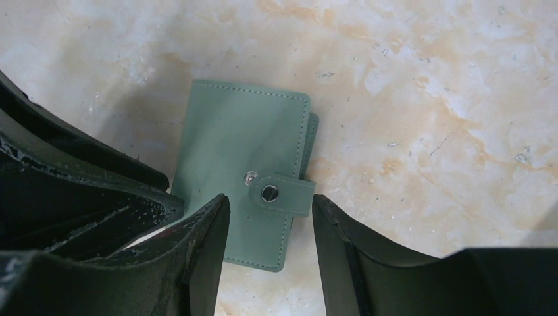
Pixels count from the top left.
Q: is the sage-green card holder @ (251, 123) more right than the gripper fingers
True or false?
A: False.
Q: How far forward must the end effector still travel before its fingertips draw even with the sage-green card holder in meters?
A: 0.040 metres.
